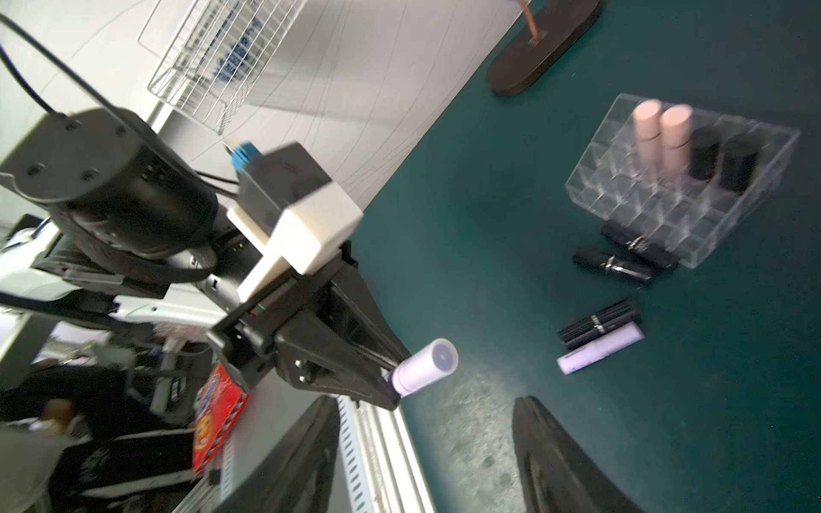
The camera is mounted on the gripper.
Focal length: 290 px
Looking through the camera, the purple tube at x=434, y=362 is about 152 millimeters away.
